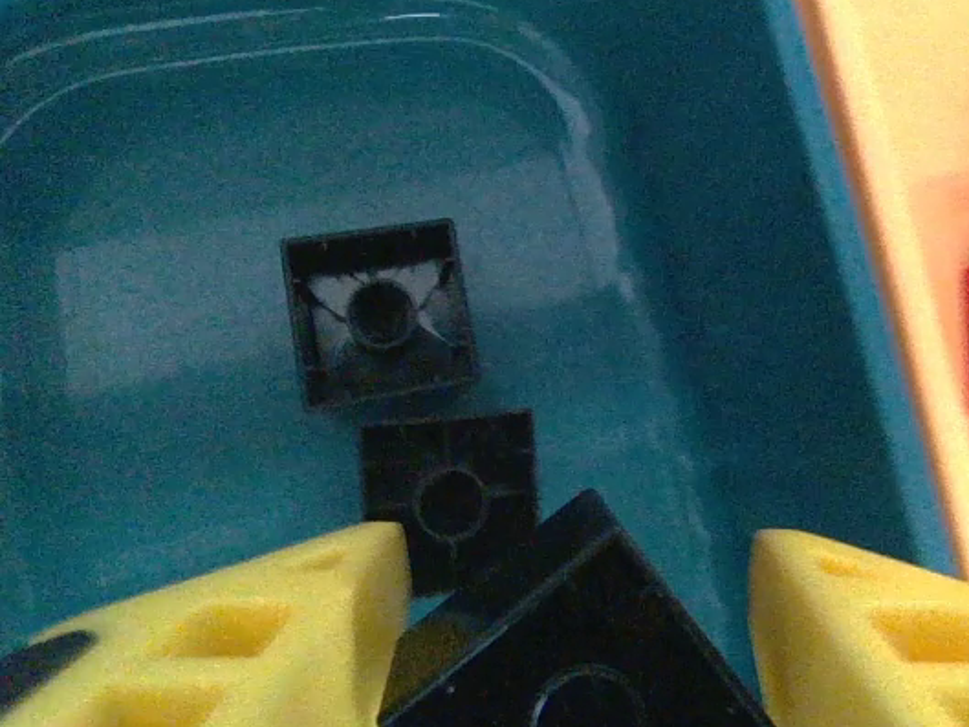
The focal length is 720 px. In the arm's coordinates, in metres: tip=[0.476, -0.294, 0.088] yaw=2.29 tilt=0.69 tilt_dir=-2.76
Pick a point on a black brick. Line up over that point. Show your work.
Black brick: at (568, 652)
Going straight down, the gripper lands at: (580, 563)
Gap right in the image ≈ -0.003 m
Gap up in the image ≈ -0.009 m
Image right, in the arm's axes = (cos(yaw), sin(yaw)) = (cos(2.29), sin(2.29)) = (-0.659, 0.752)
Image up, in the arm's axes = (-sin(yaw), cos(yaw)) = (-0.752, -0.659)
Move = gap right * image right + gap up * image up = -0.003 * (-0.659, 0.752) + (-0.009) * (-0.752, -0.659) = (0.009, 0.004) m
Goal = tip + move = (0.476, -0.294) + (0.009, 0.004) = (0.485, -0.290) m
Length of the move = sqrt(0.009^2 + 0.004^2) = 0.010 m
Already lined up (within 0.02 m)? 0.010 < 0.02, so yes
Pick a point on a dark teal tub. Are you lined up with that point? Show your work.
Dark teal tub: at (713, 112)
Going straight down, the gripper lands at: (580, 563)
Gap right in the image ≈ 0.030 m
Gap up in the image ≈ 0.075 m
Image right, in the arm's axes = (cos(yaw), sin(yaw)) = (cos(2.29), sin(2.29)) = (-0.659, 0.752)
Image up, in the arm's axes = (-sin(yaw), cos(yaw)) = (-0.752, -0.659)
Move = gap right * image right + gap up * image up = 0.030 * (-0.659, 0.752) + 0.075 * (-0.752, -0.659) = (-0.076, -0.027) m
Goal = tip + move = (0.476, -0.294) + (-0.076, -0.027) = (0.400, -0.321) m
Length of the move = sqrt((-0.076)^2 + (-0.027)^2) = 0.081 m
Lined up (within 0.02 m)? 0.081 >= 0.02, so no
